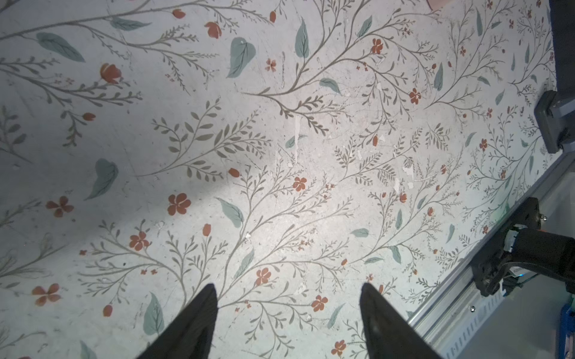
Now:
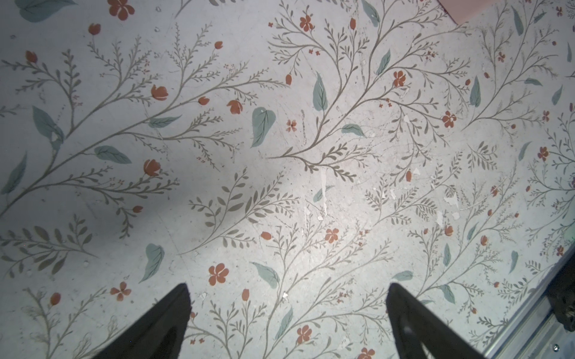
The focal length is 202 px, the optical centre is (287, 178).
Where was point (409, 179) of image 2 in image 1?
[375, 144]
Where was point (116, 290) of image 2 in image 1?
[54, 204]
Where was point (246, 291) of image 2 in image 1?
[208, 226]
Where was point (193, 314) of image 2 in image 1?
[147, 243]
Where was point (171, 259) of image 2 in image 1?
[125, 180]
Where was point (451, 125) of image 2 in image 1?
[416, 102]
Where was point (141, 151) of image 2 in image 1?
[99, 51]
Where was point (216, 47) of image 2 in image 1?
out of view
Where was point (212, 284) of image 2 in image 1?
[171, 213]
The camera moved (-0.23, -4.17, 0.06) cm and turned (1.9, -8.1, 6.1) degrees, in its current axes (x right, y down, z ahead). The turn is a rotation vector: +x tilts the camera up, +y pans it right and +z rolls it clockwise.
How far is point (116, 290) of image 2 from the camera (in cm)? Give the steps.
Same point in image 1: (54, 204)
Lens distortion: small, but non-square pixels can throw off triangulation
Depth ~ 14.7 cm
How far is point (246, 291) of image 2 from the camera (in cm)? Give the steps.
Same point in image 1: (208, 226)
Lens distortion: small, but non-square pixels can throw off triangulation
Depth ~ 17.1 cm
